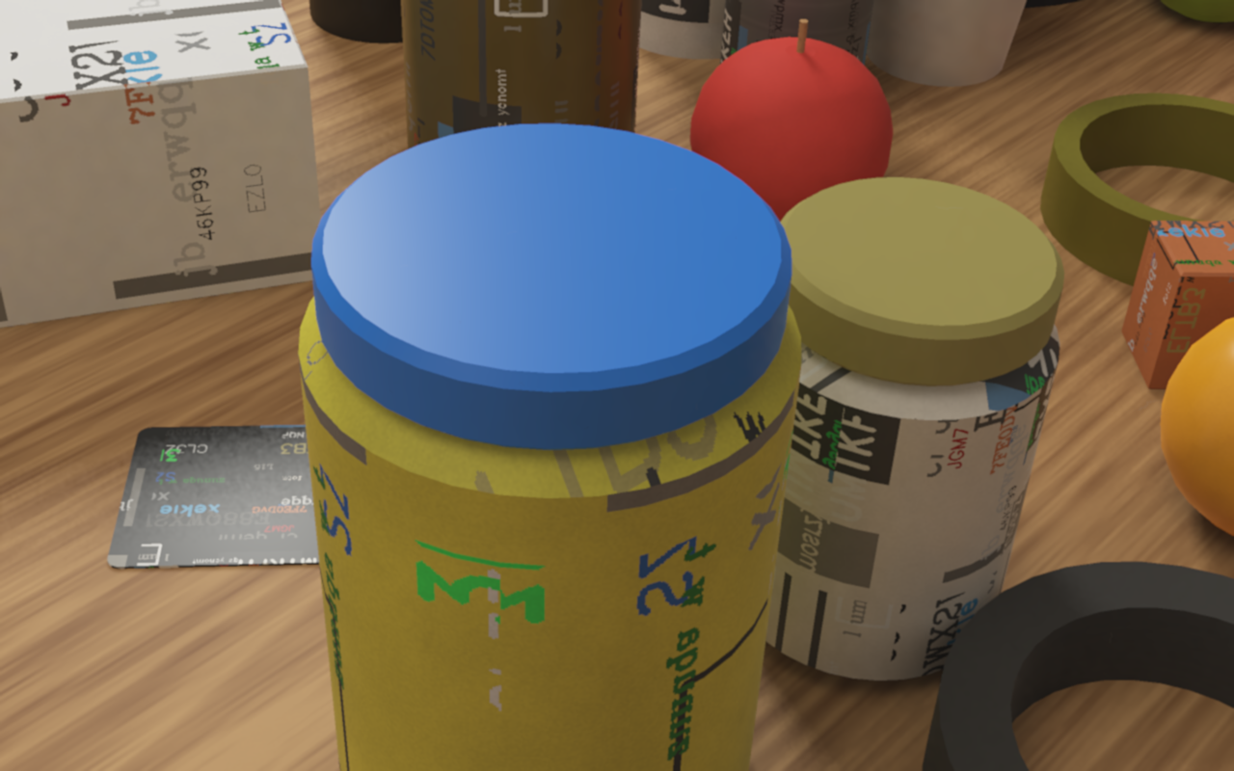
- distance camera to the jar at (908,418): 34 cm
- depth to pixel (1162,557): 43 cm
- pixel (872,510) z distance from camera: 35 cm
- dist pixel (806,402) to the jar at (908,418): 2 cm
